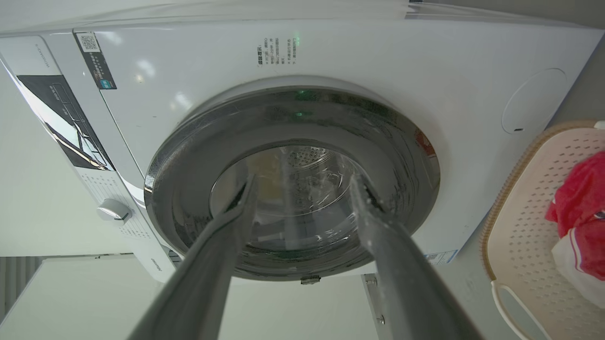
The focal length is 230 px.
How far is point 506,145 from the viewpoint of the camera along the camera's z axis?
42.5 centimetres

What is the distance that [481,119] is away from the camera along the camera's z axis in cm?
38.1

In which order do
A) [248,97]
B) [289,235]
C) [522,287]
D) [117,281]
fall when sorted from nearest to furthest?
[248,97] → [522,287] → [289,235] → [117,281]

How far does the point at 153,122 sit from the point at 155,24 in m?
0.127

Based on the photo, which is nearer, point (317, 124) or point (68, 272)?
point (317, 124)

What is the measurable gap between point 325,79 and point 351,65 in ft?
0.129

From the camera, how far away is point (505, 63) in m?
0.325

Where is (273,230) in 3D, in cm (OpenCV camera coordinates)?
(-6.5, 14.9, 55.3)

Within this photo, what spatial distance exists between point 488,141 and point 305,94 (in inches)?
14.36

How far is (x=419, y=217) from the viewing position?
0.453 meters

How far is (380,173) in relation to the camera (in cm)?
38.2

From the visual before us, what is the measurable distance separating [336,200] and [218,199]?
26.4 centimetres

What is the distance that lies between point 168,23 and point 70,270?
1.759 meters

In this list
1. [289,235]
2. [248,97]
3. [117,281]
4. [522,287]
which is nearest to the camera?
[248,97]

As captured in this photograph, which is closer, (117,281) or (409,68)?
(409,68)

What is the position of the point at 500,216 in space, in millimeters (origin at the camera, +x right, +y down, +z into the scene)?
(349, 86, 398)

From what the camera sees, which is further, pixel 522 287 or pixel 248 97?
pixel 522 287

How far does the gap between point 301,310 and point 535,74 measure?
4.391 feet

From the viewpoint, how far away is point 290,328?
3.889 ft

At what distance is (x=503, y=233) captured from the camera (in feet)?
1.353

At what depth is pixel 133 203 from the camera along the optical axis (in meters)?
0.436

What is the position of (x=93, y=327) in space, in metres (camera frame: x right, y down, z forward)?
(-1.033, 0.796, 1.102)

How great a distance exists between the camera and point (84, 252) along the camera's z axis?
1308mm
